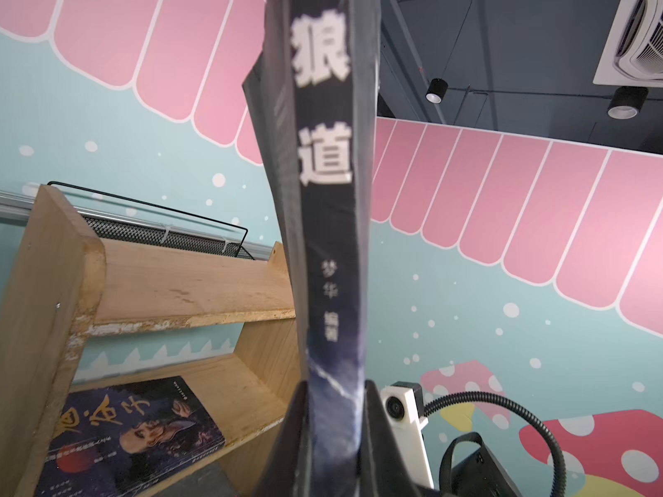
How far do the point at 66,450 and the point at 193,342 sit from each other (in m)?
0.429

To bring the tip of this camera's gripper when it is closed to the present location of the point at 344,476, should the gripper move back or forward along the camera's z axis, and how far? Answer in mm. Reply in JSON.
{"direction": "back", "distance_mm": 36}

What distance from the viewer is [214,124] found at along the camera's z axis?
23.79 inches

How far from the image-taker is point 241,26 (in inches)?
22.79

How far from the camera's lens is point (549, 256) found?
0.610m

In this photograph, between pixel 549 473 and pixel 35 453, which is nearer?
pixel 35 453

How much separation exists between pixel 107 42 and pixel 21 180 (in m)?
0.240

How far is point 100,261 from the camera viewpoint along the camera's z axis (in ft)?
0.748

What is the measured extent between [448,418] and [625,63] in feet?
7.513

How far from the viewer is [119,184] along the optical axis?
0.513m

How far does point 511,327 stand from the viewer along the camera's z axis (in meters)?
0.634

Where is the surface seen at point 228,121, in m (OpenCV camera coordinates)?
(-0.234, -0.269, 0.625)

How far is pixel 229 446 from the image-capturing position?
436mm

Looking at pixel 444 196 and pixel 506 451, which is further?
pixel 444 196

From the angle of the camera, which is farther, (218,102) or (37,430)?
(218,102)

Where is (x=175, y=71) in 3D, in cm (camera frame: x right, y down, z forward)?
(-29.5, -31.5, 52.2)

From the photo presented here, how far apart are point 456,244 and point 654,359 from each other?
397 mm

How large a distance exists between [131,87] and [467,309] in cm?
82.3

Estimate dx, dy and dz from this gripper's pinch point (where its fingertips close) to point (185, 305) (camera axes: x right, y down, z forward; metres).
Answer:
(-0.162, 0.010, 0.215)

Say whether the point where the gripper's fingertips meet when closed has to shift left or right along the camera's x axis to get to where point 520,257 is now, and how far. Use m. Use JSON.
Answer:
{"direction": "right", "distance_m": 0.440}

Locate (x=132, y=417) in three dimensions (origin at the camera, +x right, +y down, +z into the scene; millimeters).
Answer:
(-272, 216, 391)

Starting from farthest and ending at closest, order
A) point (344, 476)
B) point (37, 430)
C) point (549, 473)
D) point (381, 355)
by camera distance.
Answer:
point (381, 355), point (549, 473), point (37, 430), point (344, 476)

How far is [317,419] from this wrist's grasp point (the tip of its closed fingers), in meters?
0.028

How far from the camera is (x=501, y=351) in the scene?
25.16 inches

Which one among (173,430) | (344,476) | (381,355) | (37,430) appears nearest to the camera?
(344,476)

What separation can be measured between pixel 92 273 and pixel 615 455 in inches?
33.44

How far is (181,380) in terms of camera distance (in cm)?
48.9
